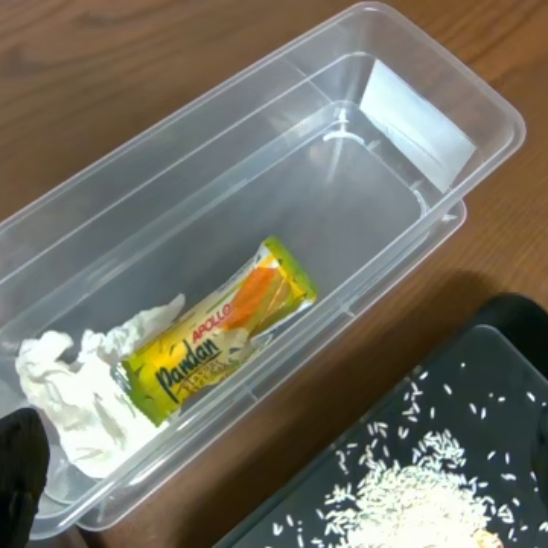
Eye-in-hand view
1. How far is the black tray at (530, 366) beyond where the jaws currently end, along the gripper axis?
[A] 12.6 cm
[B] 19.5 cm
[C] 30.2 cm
[B]
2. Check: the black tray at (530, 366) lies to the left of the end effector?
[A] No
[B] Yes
[A]
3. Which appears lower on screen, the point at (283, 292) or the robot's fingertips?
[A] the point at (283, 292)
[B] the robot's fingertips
[B]
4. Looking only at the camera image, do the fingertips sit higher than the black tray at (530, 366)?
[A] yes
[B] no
[B]
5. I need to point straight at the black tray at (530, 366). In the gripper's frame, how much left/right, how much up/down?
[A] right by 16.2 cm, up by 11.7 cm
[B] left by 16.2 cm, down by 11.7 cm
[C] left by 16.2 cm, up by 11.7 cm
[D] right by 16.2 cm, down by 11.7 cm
[D]
